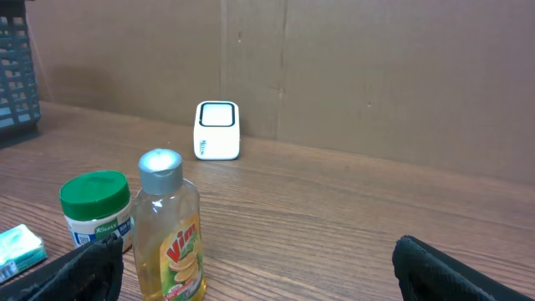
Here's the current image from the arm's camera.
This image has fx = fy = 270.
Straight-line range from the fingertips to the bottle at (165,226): 14 centimetres.
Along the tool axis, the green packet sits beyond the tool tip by 14 centimetres.
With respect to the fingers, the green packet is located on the left.
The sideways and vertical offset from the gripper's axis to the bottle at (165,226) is 8 centimetres left and 7 centimetres down.
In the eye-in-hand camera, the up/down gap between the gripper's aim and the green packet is 15 centimetres down.
